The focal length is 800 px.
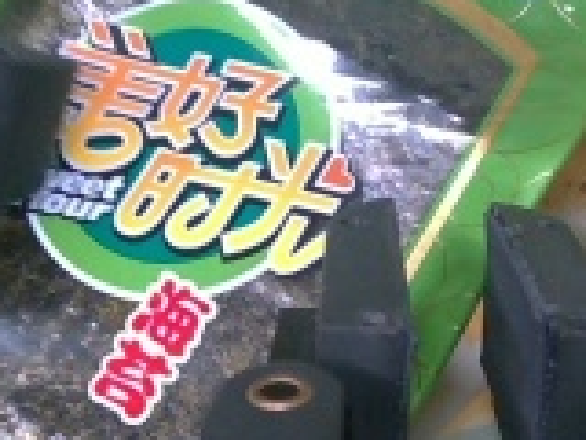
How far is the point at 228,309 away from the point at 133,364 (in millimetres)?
16

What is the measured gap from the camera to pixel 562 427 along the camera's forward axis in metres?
0.069

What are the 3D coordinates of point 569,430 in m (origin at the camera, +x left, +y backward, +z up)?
(-0.025, -0.069, -0.019)

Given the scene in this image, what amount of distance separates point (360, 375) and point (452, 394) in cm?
4.0

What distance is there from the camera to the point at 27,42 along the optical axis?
143 millimetres

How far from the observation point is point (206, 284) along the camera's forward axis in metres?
0.120

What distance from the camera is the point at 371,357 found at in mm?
72

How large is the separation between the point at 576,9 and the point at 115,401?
0.088 metres

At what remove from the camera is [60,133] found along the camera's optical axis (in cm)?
13.7

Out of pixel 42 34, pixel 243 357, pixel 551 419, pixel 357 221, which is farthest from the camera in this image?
pixel 42 34

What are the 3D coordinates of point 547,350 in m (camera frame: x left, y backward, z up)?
(-0.022, -0.068, -0.011)

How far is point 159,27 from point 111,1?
11 millimetres

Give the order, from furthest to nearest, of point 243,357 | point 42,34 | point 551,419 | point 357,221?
1. point 42,34
2. point 243,357
3. point 357,221
4. point 551,419

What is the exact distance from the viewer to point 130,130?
134 millimetres

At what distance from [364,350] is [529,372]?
1.6cm

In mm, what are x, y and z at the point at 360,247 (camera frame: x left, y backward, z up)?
(-7, -85, -3)

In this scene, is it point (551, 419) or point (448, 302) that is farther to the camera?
point (448, 302)

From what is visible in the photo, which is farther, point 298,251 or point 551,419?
point 298,251

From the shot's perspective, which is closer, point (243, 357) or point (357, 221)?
point (357, 221)

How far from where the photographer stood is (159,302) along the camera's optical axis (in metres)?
0.121

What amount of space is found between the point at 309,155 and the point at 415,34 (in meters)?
0.026

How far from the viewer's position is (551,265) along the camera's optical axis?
0.078 meters

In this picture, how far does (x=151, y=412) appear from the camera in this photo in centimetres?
11.4
